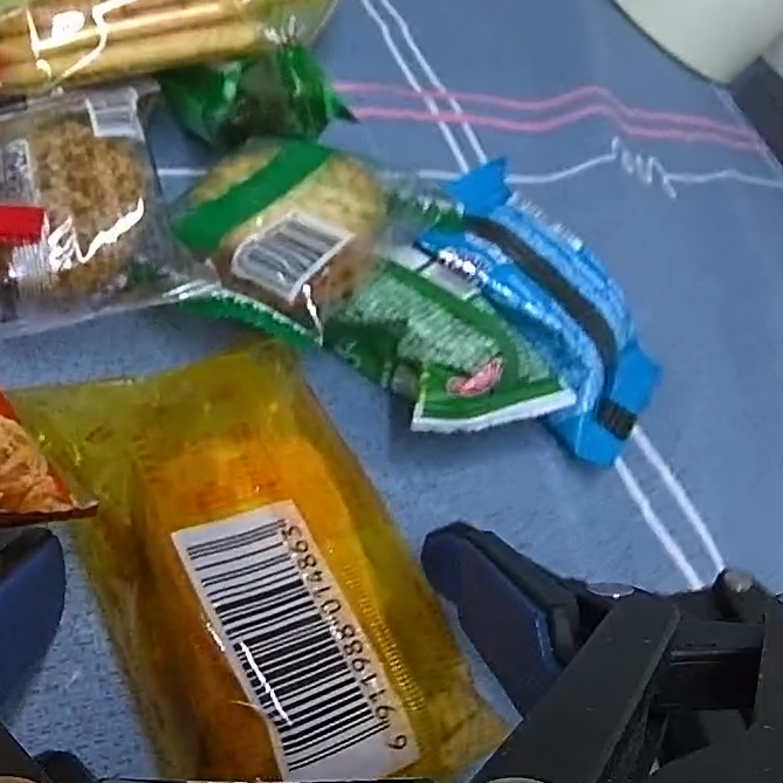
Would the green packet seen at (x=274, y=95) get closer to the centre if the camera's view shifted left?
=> Yes.
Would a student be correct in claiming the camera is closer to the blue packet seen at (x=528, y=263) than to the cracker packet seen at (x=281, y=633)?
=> No.
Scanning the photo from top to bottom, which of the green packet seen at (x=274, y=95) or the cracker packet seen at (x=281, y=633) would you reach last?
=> The cracker packet.
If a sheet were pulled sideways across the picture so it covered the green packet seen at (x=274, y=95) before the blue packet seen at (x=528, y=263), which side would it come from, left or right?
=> Left.
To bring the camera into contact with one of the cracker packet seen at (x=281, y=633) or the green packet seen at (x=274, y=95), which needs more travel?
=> The green packet.
